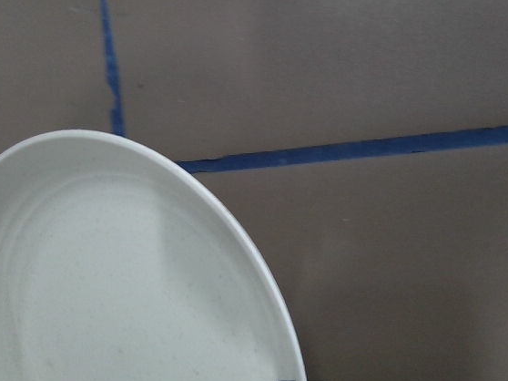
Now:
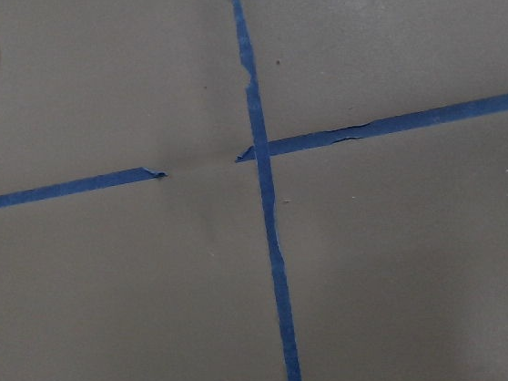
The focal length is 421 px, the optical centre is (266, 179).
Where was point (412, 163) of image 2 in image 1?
[258, 202]
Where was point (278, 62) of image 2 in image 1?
[140, 85]
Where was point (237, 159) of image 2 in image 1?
hidden
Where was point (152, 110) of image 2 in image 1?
[24, 121]
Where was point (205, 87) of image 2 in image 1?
[72, 104]
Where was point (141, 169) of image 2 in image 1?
hidden
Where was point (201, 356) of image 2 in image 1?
hidden
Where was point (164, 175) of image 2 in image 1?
hidden
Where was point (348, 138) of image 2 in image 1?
[201, 170]
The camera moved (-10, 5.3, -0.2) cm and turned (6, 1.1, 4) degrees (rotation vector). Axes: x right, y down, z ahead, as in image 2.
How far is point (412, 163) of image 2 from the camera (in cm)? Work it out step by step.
Same point in image 1: (258, 202)
Lens distortion: small
Without the rotation = (258, 202) rotated by (-6, -1.1, -4) degrees = (253, 247)
Disparity in x = 253 − 412 = -159 px
Pixels from centre = 253 − 266 = -13 px
Depth = (focal length × move right − pixels from centre × move ahead) ÷ disparity = (421 × (-10) − (-13) × (-0.2)) ÷ (-159) = (-4210 − 2.6) ÷ (-159) = -4212.6 ÷ (-159) = 26.5 cm
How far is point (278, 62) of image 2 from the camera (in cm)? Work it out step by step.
Same point in image 1: (140, 85)
Lens distortion: small
Without the rotation = (140, 85) rotated by (-6, -1.1, -4) degrees = (129, 139)
Disparity in x = 129 − 278 = -149 px
Pixels from centre = 129 − 266 = -137 px
Depth = (focal length × move right − pixels from centre × move ahead) ÷ disparity = (421 × (-10) − (-137) × (-0.2)) ÷ (-149) = (-4210 − 27.4) ÷ (-149) = -4237.4 ÷ (-149) = 28.4 cm
